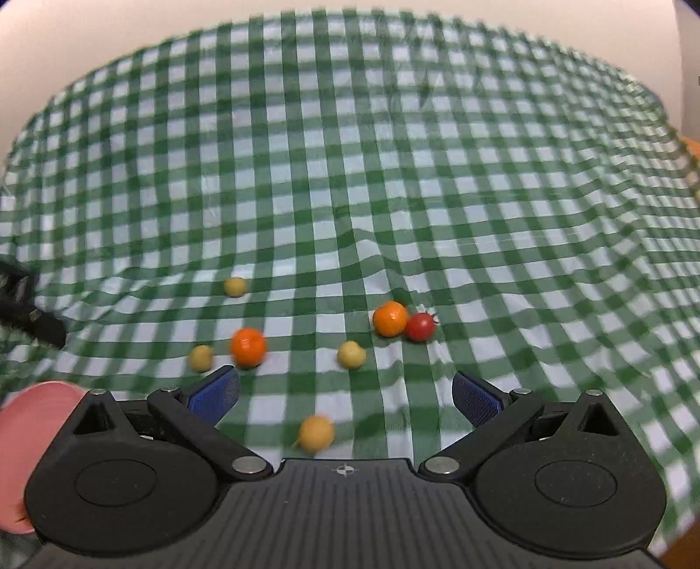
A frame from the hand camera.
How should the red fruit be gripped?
Gently, without squeezing hard.

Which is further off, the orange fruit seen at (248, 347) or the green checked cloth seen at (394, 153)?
Of the orange fruit seen at (248, 347) and the green checked cloth seen at (394, 153), the one farther from the camera is the green checked cloth.

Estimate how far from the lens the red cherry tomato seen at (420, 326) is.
Relative to the camera, the red cherry tomato seen at (420, 326) sits at a depth of 33 centimetres.

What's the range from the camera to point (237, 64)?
Point (237, 64) is at a depth of 46 centimetres.

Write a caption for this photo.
Small, colorful round fruits scattered on a checked cloth before a robot gripper.

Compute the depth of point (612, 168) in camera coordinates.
The depth at point (612, 168) is 47 centimetres.

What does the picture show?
A black gripper with blue pads faces several small round fruits, red, orange and yellowish, scattered on a green and white checked cloth.

